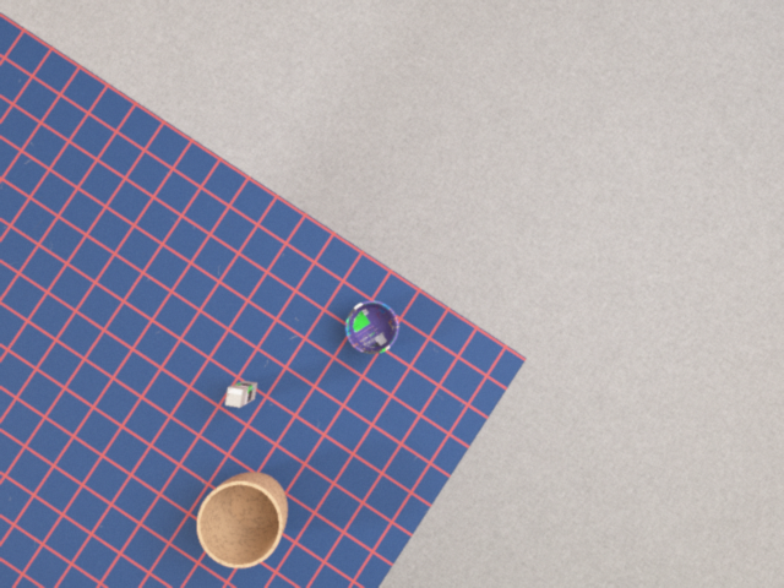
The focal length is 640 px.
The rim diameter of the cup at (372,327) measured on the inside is 2.3 inches.
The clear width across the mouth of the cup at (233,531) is 3.3 inches.
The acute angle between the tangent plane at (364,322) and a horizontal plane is 0°.
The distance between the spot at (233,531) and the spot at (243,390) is 7.0 inches.
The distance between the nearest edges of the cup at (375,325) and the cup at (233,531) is 7.0 inches.
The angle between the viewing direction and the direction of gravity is 3°.
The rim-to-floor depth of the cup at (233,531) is 3.4 inches.
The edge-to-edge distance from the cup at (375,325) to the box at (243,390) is 5.0 inches.
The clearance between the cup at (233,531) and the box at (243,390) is 3.0 inches.
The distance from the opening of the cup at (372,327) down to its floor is 1.6 inches.
